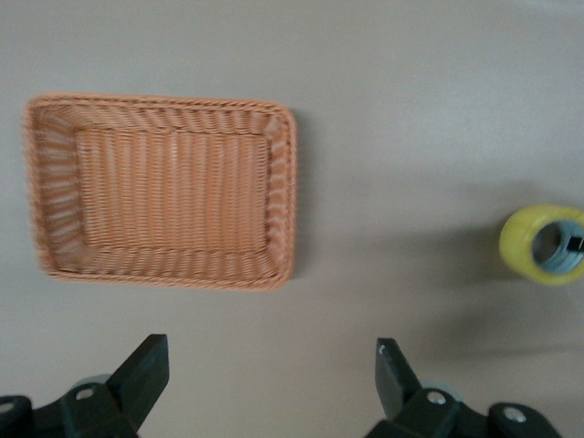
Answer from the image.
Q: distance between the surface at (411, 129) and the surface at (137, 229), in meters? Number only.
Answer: 0.428
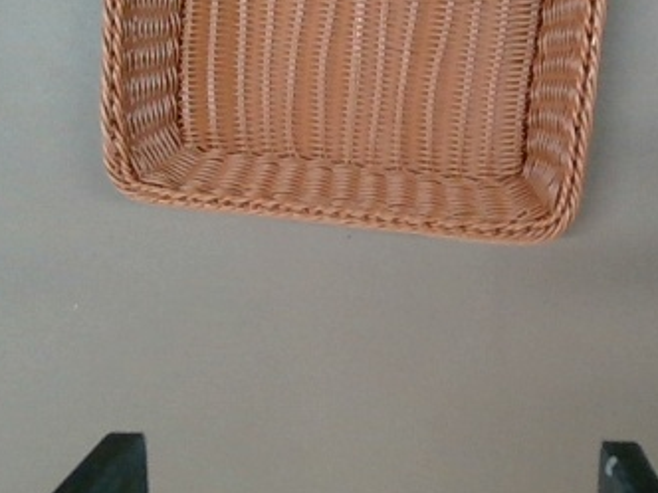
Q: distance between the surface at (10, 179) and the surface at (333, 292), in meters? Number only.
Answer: 0.278
